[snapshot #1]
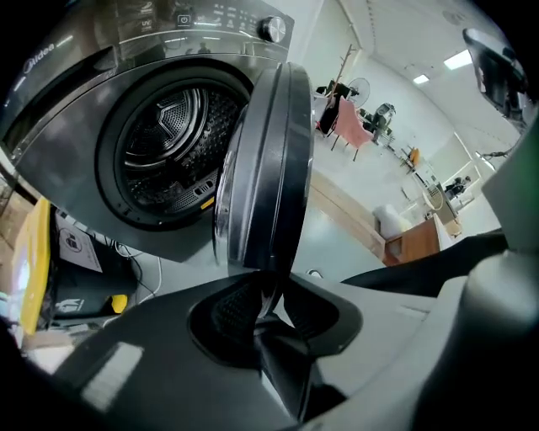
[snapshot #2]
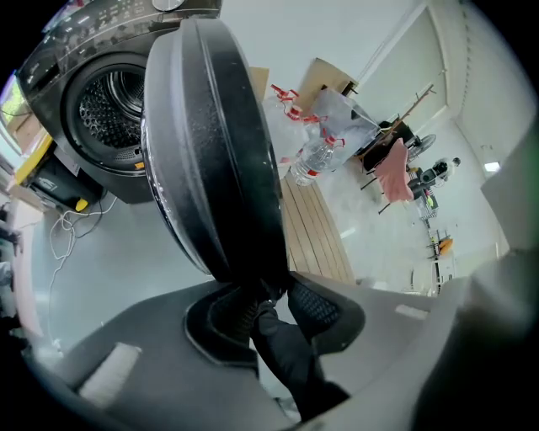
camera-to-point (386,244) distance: 2.42 m
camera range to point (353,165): 2.04 m
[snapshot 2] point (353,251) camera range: 1.68 m
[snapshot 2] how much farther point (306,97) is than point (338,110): 0.15 m
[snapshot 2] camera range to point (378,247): 2.14 m
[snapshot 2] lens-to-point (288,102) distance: 0.52 m
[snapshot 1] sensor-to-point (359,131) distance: 1.58 m
